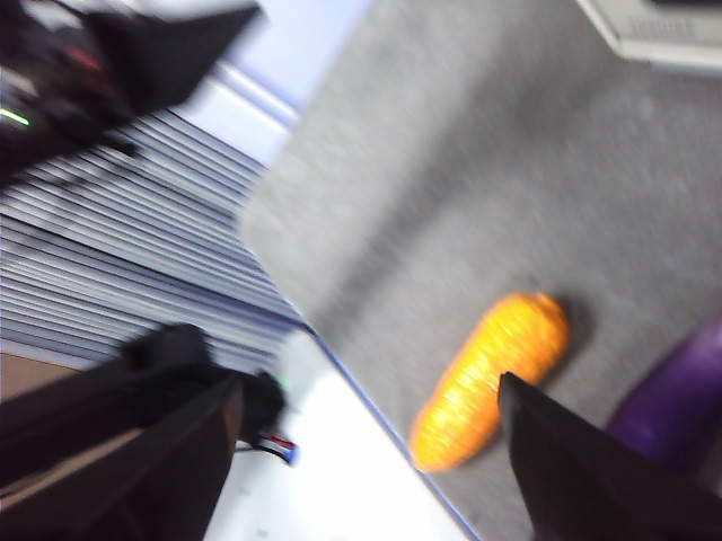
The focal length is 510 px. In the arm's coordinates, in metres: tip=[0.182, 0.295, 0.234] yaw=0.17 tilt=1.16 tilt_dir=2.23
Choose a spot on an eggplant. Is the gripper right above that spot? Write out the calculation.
Eggplant: pixel (678, 396)
Spot straight below the gripper: (689, 496)
Error right in the picture ≈ 0.013 m, after correcting for the viewing angle (in raw pixels, the point is left of the landing spot)
Error up in the picture ≈ 0.042 m
Picture right, in the arm's axes = (cos(yaw), sin(yaw)) = (cos(0.17), sin(0.17)) = (0.986, 0.169)
Picture up, in the arm's axes = (-sin(yaw), cos(yaw)) = (-0.169, 0.986)
Move = error right · picture right + error up · picture up = 0.013 · (0.986, 0.169) + 0.042 · (-0.169, 0.986) = (0.006, 0.044) m
Target = tip + move = (0.182, 0.295) + (0.006, 0.044) = (0.188, 0.339) m
Length of the move = √(0.006² + 0.044²) = 0.044 m
Lined up (within 0.02 m)? 0.044 ≥ 0.02, so no
